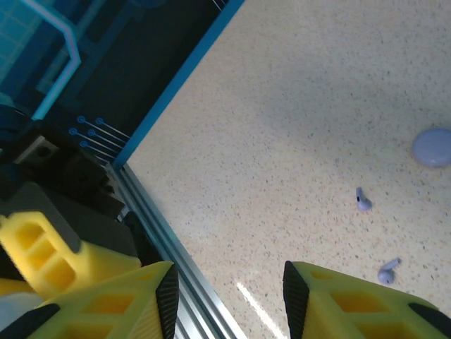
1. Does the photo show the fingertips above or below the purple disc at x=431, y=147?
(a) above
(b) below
b
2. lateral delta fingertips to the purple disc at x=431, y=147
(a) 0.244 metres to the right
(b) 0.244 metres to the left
a
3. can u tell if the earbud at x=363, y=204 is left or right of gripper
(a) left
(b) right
b
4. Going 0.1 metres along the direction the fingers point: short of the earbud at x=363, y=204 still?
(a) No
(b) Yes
b
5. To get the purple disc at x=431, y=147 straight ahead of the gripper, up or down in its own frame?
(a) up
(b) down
b
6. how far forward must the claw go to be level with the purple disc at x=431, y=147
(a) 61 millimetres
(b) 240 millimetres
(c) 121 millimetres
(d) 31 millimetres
b
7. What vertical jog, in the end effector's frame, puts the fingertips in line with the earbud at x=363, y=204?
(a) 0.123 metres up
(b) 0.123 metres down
b
